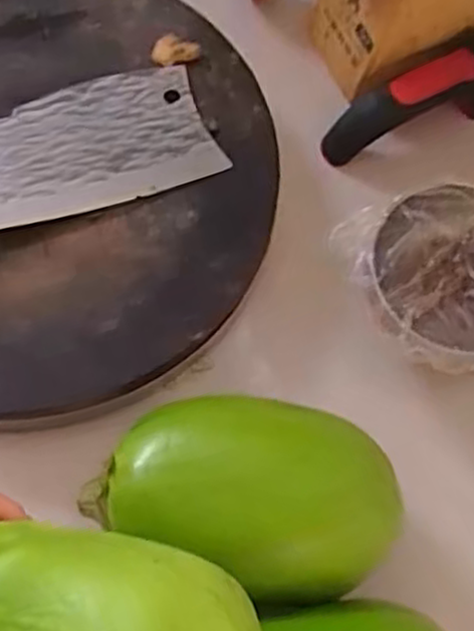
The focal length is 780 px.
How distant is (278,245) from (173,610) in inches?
12.98

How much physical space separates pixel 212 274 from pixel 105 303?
0.071 metres

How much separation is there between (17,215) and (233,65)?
188 mm

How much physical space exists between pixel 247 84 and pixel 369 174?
0.113 meters

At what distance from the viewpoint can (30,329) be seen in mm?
480

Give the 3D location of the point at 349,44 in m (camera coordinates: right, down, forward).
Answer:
(0.081, -0.195, 0.567)

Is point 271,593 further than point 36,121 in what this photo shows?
No

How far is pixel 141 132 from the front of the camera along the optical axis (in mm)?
528

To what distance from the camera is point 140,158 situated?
0.523 meters

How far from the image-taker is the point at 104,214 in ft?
1.671

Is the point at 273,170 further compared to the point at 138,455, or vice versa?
the point at 273,170

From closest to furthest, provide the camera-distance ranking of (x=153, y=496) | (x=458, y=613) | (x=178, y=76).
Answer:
(x=153, y=496)
(x=458, y=613)
(x=178, y=76)

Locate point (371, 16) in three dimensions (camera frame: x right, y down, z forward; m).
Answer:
(0.091, -0.203, 0.537)

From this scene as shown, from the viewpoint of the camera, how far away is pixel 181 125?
534mm

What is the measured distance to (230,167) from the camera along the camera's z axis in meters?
0.530

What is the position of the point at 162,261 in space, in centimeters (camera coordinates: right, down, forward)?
(-4.9, -3.5, 50.4)

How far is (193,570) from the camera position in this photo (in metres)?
0.335

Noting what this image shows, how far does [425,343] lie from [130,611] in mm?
247

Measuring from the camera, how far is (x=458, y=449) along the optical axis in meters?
0.539

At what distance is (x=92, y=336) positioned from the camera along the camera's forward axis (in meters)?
0.482

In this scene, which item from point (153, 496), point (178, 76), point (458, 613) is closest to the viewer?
point (153, 496)

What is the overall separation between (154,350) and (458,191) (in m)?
0.220

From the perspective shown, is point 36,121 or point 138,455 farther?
point 36,121
